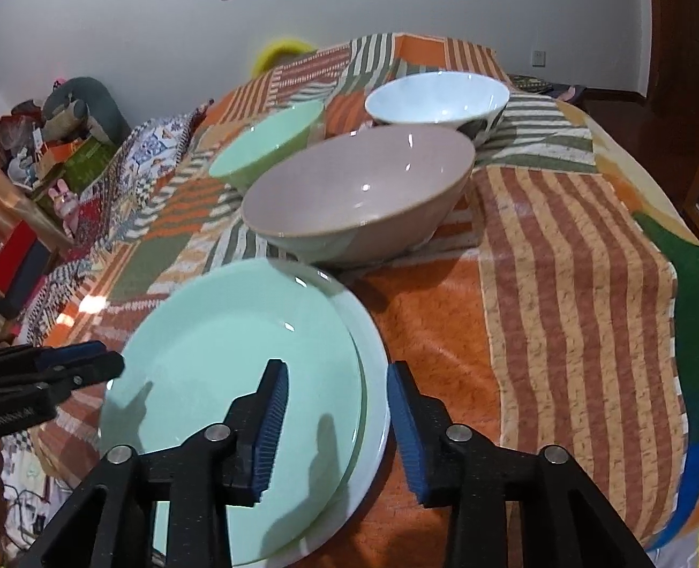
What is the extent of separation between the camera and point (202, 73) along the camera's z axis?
47.96 inches

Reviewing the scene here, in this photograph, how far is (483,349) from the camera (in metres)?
0.155

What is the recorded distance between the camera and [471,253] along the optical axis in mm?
182

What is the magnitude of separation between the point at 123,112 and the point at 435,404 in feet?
6.283

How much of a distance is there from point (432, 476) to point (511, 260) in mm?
142

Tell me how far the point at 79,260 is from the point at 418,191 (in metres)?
0.852

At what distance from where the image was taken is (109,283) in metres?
0.352

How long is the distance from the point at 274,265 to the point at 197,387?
3.66 inches

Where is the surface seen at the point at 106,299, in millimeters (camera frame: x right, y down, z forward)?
(-300, 17, 329)

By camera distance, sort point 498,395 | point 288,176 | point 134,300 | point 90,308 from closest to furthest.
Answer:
1. point 498,395
2. point 288,176
3. point 134,300
4. point 90,308

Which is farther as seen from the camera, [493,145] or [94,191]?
[94,191]

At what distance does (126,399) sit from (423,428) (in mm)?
208

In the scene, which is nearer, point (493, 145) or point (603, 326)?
point (603, 326)

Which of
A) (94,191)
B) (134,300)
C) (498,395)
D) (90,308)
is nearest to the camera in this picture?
(498,395)

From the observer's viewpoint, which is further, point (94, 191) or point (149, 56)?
point (149, 56)

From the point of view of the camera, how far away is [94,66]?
1.004 metres

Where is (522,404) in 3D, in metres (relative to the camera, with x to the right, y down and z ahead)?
(0.082, 0.056, 0.133)

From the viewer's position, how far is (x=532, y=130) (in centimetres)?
27.1

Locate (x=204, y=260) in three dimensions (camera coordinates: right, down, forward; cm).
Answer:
(-12.8, -2.1, 27.4)

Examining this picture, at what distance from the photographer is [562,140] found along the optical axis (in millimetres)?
219

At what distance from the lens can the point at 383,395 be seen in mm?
142

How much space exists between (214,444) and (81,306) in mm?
418

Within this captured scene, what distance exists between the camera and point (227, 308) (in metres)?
0.212
